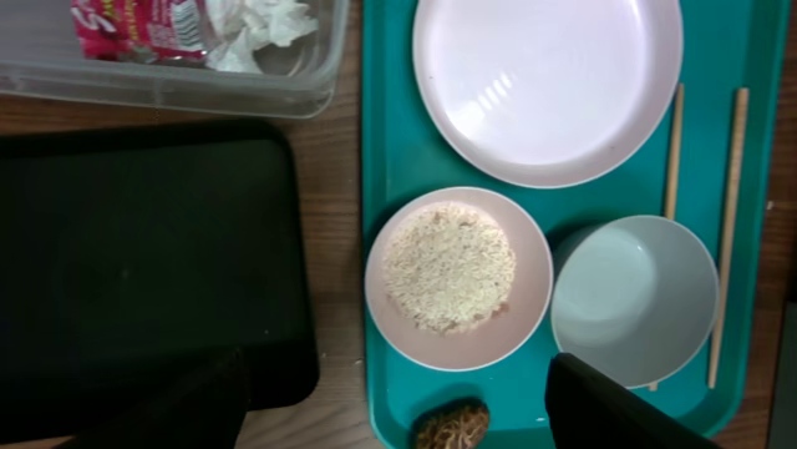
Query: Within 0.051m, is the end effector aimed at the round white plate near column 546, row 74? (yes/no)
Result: No
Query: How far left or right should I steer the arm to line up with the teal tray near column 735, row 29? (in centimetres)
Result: My estimate is 25cm to the right.
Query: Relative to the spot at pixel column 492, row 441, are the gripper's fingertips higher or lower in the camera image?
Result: The gripper's fingertips are higher in the camera image.
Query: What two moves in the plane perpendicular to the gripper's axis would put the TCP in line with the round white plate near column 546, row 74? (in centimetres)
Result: It's 10cm to the right and 4cm up.
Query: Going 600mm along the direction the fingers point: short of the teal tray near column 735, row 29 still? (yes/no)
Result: No
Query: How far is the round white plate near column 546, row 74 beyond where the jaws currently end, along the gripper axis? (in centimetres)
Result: 23cm ahead.
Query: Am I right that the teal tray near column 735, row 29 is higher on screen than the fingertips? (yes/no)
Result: Yes.
